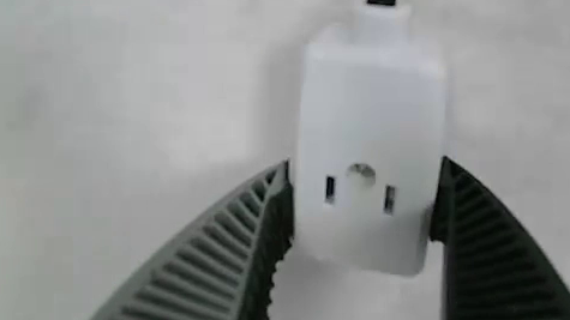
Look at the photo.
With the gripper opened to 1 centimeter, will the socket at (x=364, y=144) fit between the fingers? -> no
